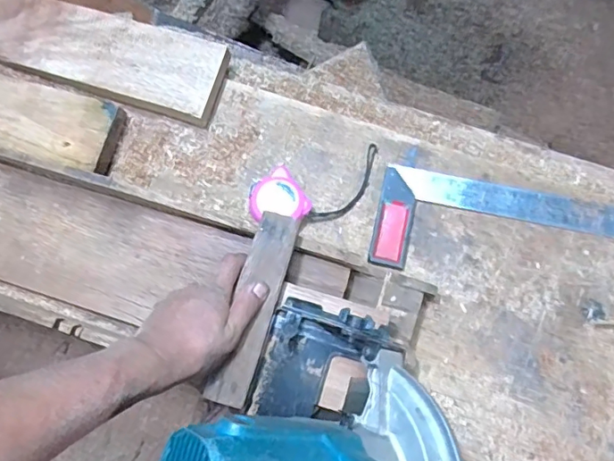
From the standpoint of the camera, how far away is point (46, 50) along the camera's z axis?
681 millimetres

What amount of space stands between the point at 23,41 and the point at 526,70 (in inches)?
54.82

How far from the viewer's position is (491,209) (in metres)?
0.628

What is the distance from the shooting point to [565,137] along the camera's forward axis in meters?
1.599

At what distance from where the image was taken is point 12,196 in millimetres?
582

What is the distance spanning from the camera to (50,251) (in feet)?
1.873

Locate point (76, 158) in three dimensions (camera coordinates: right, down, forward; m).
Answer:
(-0.289, -0.090, 0.633)

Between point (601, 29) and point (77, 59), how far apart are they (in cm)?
154.1

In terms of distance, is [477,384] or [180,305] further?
[477,384]

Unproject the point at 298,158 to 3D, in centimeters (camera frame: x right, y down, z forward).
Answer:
(-1.1, -9.1, 65.5)

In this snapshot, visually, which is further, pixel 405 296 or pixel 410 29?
pixel 410 29

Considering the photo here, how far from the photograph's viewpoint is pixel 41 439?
13.12 inches

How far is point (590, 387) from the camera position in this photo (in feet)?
1.884

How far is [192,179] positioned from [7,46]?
31.5cm

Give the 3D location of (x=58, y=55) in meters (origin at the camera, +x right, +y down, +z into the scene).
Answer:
(-0.333, -0.234, 0.678)

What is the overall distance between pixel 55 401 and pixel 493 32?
5.356 ft

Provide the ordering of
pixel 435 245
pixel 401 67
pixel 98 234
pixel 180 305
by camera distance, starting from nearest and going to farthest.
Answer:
pixel 180 305, pixel 98 234, pixel 435 245, pixel 401 67

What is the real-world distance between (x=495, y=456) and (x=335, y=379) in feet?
0.693

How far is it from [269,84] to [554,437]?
53.9 cm

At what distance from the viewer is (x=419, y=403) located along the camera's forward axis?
432 millimetres

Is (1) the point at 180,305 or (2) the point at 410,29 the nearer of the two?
(1) the point at 180,305

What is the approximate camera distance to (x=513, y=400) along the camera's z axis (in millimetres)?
577

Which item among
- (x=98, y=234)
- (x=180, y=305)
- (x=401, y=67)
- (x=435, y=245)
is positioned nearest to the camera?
(x=180, y=305)
